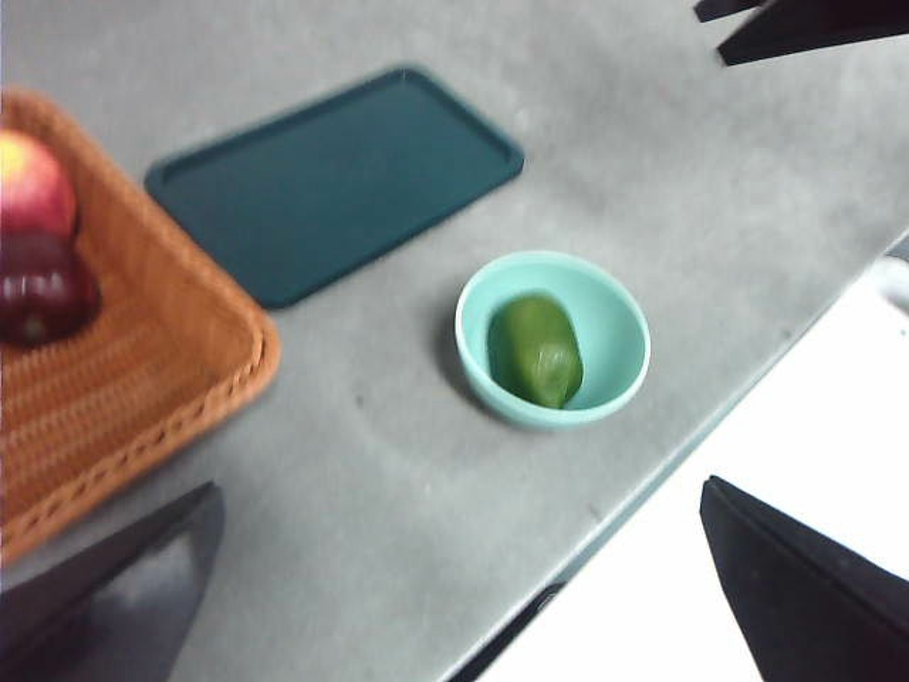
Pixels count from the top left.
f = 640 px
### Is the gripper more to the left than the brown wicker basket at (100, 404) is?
Nope.

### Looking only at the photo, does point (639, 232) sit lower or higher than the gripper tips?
Higher.

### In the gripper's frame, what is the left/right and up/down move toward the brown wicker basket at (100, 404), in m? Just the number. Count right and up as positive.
[-0.21, -0.09]

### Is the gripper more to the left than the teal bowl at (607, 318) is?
Yep.

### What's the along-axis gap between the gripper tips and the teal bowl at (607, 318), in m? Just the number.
0.30

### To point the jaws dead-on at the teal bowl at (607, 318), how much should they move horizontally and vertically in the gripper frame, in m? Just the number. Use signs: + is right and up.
[0.09, -0.06]

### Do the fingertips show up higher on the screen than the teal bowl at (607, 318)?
Nope.

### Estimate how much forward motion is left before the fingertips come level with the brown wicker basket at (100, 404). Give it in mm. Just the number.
229

